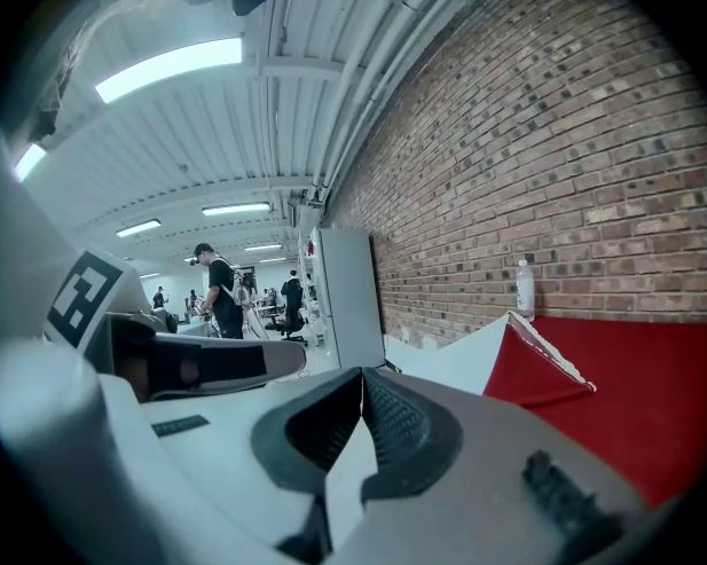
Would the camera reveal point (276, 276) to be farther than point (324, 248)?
Yes

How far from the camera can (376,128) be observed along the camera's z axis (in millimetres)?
1379

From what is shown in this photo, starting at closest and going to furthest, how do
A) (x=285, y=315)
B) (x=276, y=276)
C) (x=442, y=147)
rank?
(x=442, y=147), (x=285, y=315), (x=276, y=276)

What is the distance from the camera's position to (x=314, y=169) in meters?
2.570

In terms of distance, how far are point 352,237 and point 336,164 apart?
1.132 m

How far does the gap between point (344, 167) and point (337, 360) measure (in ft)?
8.083

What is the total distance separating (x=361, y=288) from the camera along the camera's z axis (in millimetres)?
1714

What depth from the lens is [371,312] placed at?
5.726 ft

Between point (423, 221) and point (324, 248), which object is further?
point (324, 248)

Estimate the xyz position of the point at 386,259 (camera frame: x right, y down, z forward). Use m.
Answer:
(0.314, -0.218, 1.605)

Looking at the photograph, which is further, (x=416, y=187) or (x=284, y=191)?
(x=284, y=191)

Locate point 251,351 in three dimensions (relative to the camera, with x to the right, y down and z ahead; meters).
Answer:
(-0.070, 0.047, 0.105)

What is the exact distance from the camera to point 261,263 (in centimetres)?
408.8

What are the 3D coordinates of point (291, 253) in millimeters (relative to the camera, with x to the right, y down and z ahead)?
(-1572, -727, 4250)

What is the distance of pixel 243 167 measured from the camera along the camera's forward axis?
2162 millimetres

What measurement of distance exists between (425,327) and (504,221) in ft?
2.851

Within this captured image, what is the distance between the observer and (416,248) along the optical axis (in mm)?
1188

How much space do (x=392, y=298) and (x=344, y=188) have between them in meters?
1.859

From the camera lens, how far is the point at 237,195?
2.700 metres

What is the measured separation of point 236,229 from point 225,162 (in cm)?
206.2

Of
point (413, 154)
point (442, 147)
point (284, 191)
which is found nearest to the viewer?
point (442, 147)

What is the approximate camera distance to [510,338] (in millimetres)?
370

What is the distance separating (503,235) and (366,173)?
1605mm
